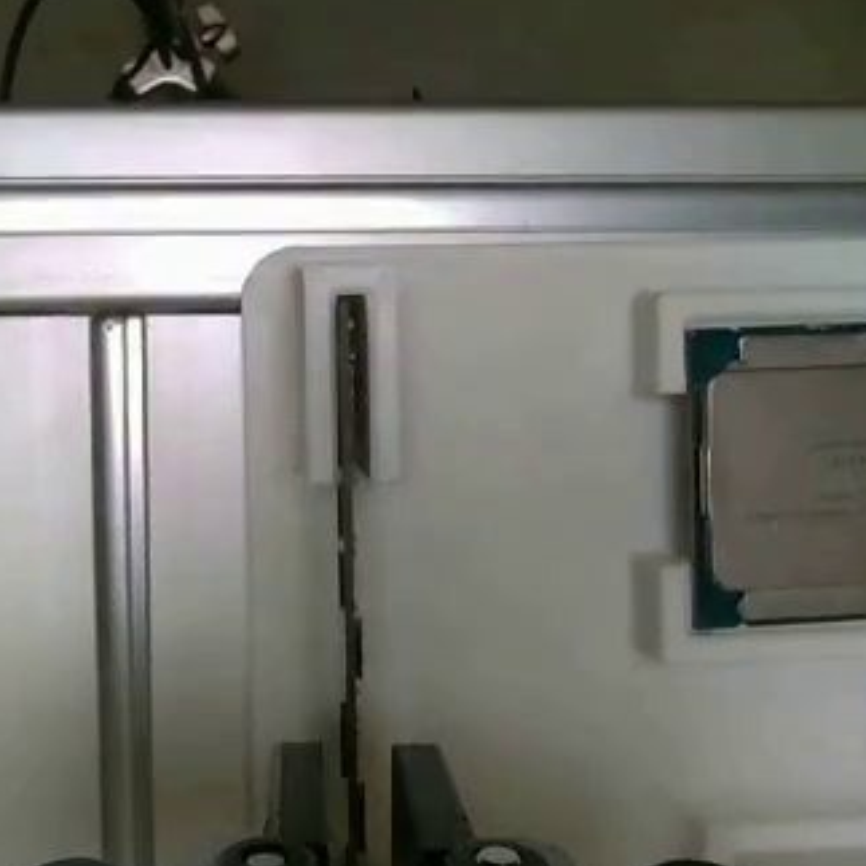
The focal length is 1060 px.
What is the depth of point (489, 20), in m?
1.040
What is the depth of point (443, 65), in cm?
103.5
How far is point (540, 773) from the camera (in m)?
0.191
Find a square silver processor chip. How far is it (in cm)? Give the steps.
Location: (824, 478)
Edges: (823, 339), (823, 615)
Size in the image = 615 - 339 = 276 px
True size ≈ 4.8 cm
Depth = focal length · true size / size in the image = 1060 · 4.8 / 276 = 18.4 cm
